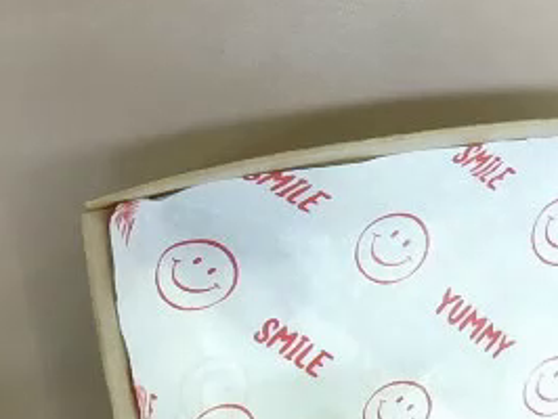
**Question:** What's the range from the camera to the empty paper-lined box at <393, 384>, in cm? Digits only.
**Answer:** 18.5

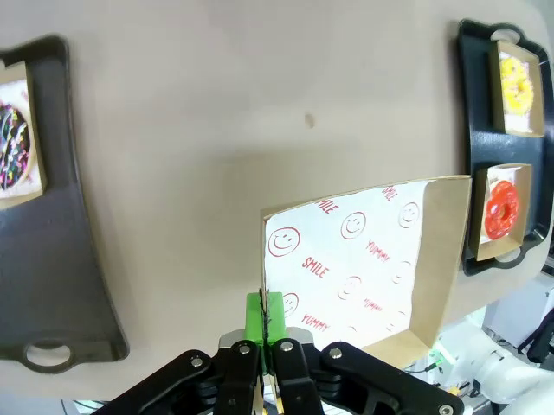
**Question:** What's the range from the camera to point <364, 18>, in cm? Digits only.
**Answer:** 33.1

